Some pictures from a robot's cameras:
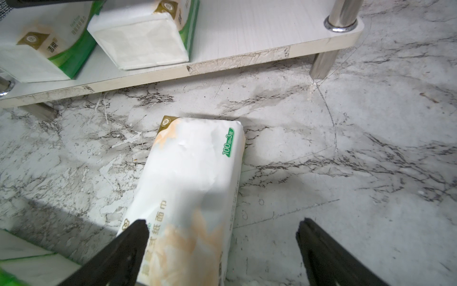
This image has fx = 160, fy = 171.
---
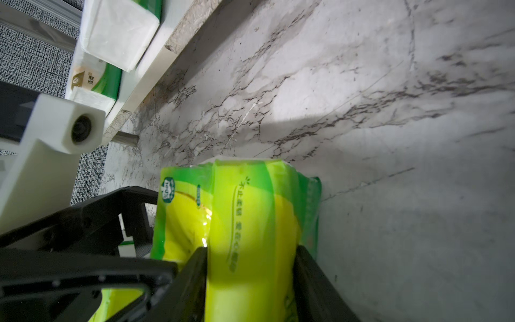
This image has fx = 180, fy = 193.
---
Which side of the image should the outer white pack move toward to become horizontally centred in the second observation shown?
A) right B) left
A
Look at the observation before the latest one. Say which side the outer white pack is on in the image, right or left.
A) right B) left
B
